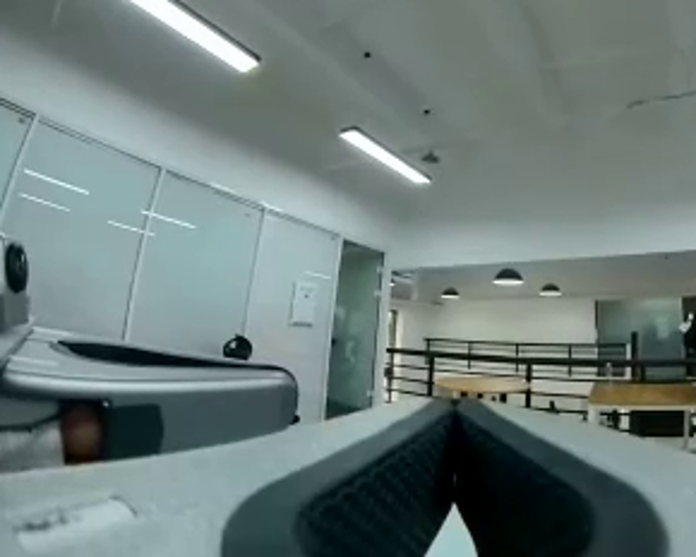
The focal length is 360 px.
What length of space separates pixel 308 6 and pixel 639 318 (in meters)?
7.55

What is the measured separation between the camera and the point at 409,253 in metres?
4.91

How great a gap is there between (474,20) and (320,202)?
255.4 cm

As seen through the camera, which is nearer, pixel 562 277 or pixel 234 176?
pixel 234 176

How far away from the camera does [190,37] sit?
1.91 m

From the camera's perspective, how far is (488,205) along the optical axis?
13.833 feet

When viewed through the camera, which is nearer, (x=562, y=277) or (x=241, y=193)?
(x=241, y=193)

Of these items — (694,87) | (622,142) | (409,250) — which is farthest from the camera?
(409,250)

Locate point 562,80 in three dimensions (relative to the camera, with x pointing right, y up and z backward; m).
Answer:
(1.932, 1.851, -2.618)

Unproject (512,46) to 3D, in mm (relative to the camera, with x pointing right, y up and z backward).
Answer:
(1306, 1973, -2434)

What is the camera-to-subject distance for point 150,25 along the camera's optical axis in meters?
2.57

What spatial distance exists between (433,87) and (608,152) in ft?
7.30

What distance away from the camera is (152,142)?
2882 millimetres

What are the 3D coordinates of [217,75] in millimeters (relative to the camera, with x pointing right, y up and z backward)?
(-1332, 1838, -3169)

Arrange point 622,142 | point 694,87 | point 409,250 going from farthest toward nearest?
point 409,250, point 622,142, point 694,87

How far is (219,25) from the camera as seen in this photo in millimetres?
2754

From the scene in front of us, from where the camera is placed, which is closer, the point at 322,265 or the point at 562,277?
the point at 322,265

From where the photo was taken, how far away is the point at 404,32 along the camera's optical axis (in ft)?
8.53

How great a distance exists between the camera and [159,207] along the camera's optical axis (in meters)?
2.97

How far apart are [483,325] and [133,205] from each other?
522.6cm

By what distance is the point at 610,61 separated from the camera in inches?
85.97

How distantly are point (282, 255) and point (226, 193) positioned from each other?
0.84 metres

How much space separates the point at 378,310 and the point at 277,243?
1715mm
